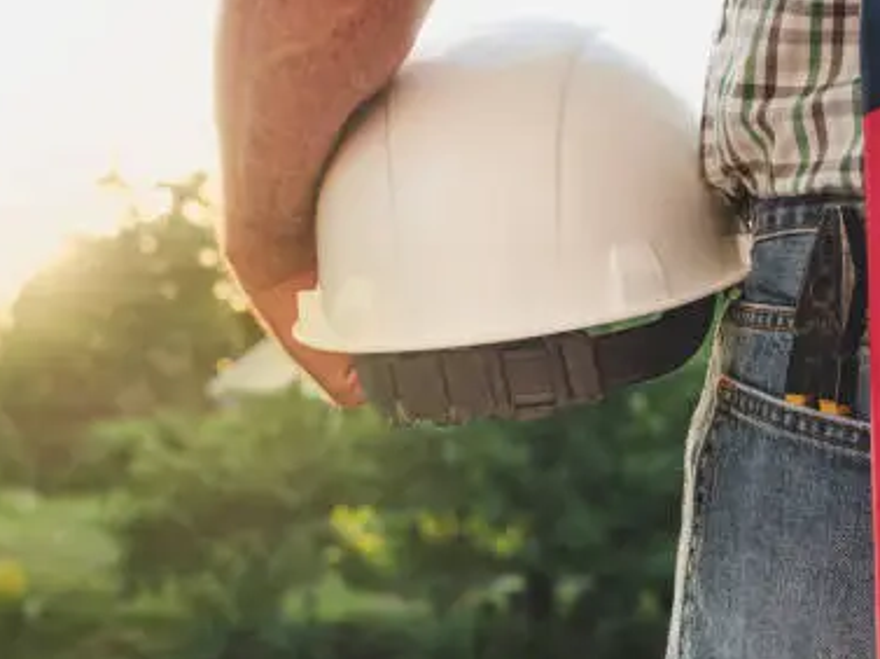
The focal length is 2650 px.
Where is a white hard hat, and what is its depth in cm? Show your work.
Position in the image: (517, 227)
Opposite edges: (297, 325), (694, 153)
Span in pixels = sqrt((694 - 297)^2 + (325 - 153)^2) = 433 px
Real span ≈ 22.6 cm
Distance = focal length * real span / span in pixels = 2650 * 22.6 / 433 = 138.3 cm
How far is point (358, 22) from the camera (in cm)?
138.2
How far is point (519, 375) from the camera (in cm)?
138.4
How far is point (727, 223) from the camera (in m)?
1.433
